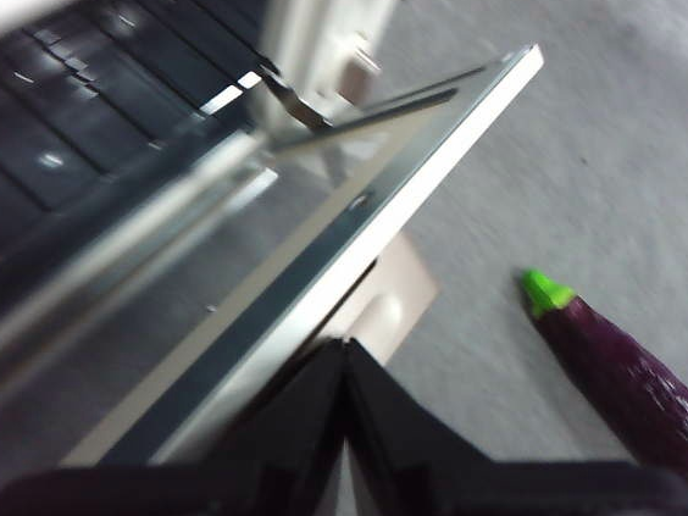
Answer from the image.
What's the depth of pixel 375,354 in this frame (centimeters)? about 14.3cm
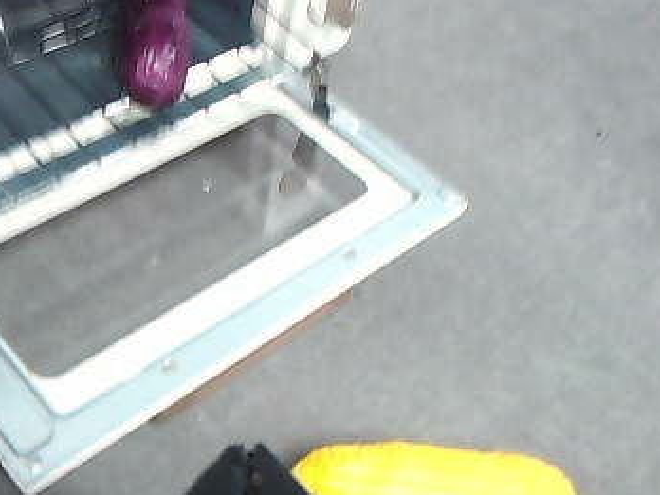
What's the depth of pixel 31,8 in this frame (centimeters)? about 57.3cm
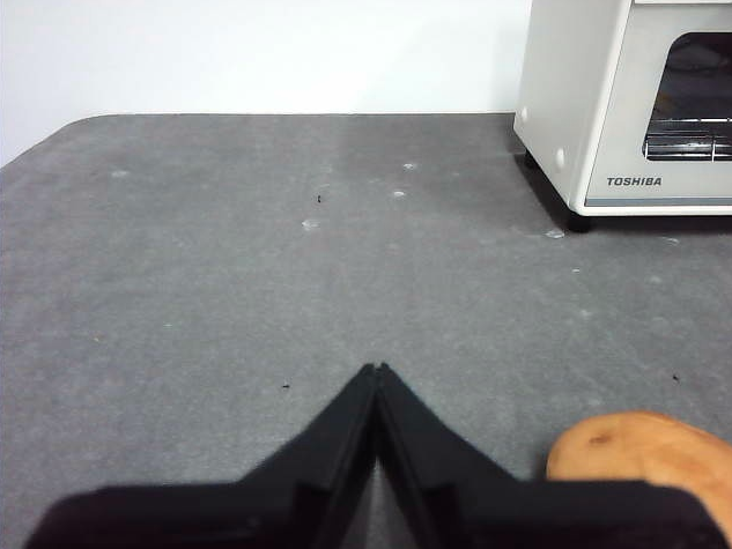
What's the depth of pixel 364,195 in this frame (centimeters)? about 50.2cm
